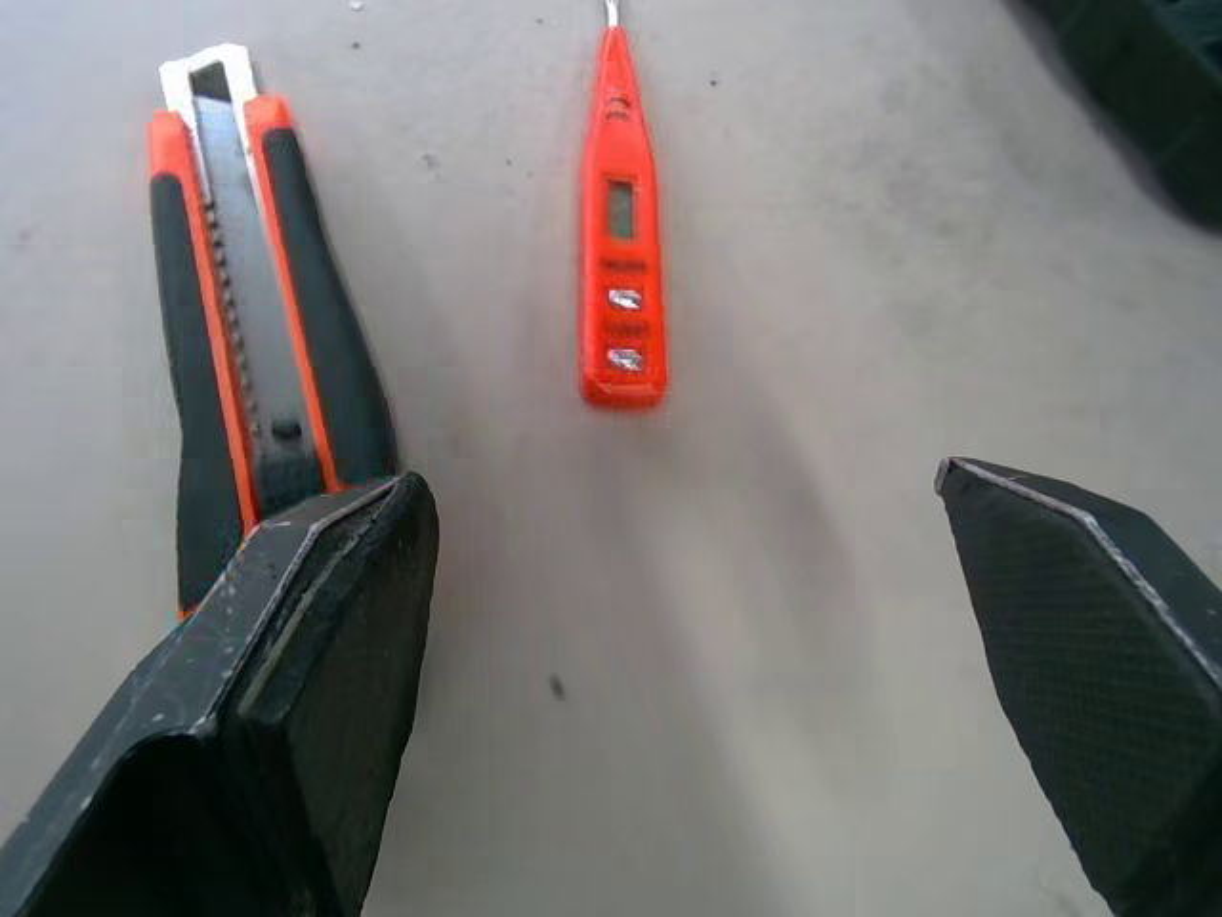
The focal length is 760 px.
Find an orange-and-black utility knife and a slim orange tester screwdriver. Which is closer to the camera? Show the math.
Orange-and-black utility knife: pixel (277, 392), depth ≈ 13.1 cm
Slim orange tester screwdriver: pixel (621, 239), depth ≈ 15.6 cm
Depths: 13.1 < 15.6
Closer: orange-and-black utility knife
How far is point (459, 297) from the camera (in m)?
0.149
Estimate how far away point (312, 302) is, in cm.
13.7
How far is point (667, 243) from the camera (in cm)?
16.1
